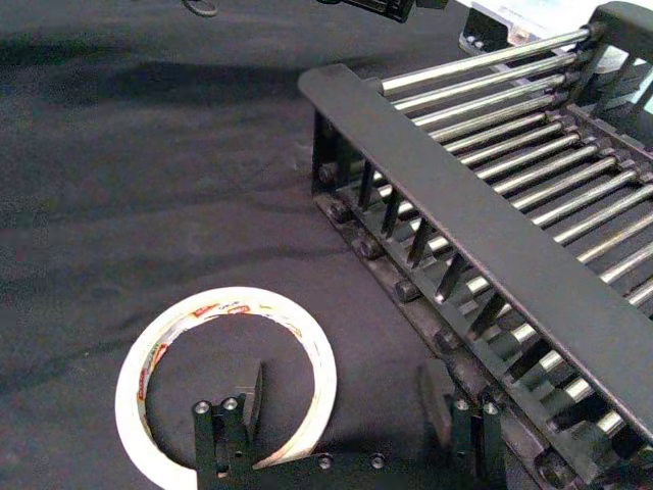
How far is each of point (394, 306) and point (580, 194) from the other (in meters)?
0.157

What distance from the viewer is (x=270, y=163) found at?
283 millimetres

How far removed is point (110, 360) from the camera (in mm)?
183

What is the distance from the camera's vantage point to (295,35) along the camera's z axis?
428 mm

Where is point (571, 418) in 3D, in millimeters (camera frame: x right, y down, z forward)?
(95, 65, 156)

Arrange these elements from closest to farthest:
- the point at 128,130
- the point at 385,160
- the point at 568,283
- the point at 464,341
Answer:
the point at 568,283, the point at 385,160, the point at 464,341, the point at 128,130

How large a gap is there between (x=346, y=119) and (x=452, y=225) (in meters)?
0.069

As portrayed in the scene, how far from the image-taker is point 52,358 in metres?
0.182

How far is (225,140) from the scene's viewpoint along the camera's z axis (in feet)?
0.979

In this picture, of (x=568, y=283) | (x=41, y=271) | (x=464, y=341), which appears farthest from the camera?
(x=41, y=271)

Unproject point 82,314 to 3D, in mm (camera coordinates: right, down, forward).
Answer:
(-122, 32, 197)

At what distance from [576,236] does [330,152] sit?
154 mm

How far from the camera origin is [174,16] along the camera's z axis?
44.2 centimetres

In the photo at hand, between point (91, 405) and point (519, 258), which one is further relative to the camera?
point (91, 405)

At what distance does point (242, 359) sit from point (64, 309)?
0.094 metres

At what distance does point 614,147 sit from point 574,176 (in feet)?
0.194

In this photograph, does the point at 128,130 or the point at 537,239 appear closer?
the point at 537,239

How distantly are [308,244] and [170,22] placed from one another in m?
0.350

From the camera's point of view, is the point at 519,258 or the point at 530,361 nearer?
the point at 519,258

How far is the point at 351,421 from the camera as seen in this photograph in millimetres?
173

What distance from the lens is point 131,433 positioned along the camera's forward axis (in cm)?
15.5

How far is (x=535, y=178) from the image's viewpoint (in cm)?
26.7

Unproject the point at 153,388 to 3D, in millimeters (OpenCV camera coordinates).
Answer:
(-78, 61, 177)
